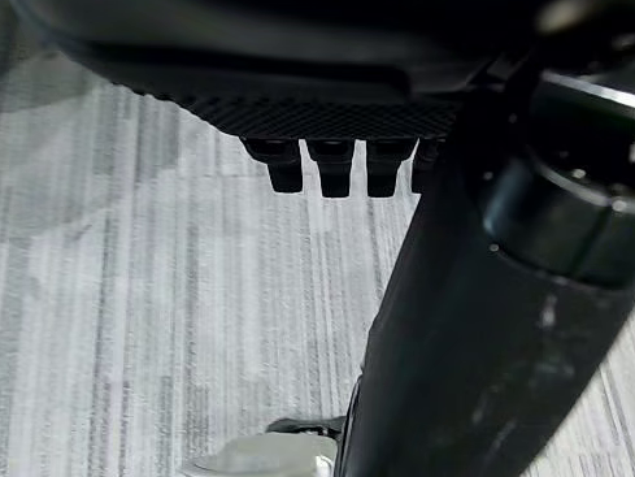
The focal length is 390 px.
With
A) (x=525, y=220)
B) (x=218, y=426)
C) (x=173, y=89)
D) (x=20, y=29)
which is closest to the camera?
(x=525, y=220)

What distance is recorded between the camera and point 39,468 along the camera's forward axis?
560 mm

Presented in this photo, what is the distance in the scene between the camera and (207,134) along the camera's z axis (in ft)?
2.35

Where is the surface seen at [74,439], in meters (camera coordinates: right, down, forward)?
(-0.324, 0.272, 0.571)

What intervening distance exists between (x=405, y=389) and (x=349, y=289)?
1.889 feet

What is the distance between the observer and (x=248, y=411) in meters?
0.58

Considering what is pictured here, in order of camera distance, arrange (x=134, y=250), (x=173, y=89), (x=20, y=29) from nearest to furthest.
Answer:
(x=173, y=89)
(x=134, y=250)
(x=20, y=29)

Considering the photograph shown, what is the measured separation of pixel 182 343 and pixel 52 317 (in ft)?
0.62

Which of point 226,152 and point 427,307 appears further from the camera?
point 226,152

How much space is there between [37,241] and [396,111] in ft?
2.40

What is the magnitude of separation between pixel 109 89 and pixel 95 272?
329 millimetres

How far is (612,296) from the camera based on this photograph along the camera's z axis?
0.04 meters

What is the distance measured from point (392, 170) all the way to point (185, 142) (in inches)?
25.30

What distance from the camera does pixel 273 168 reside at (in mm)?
147

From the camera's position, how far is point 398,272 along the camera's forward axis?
6.4cm

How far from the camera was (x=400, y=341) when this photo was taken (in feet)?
0.20

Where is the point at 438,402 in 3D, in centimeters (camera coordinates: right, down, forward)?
(1.9, 2.5, 5.9)

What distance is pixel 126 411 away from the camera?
58.1 centimetres

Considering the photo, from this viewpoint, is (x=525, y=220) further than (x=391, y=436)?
No

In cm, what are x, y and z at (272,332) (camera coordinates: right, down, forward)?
(-6.7, 14.2, 61.2)

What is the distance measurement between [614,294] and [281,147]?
3.86 inches

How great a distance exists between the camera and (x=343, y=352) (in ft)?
1.98

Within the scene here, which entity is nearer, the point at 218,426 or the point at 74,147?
the point at 218,426
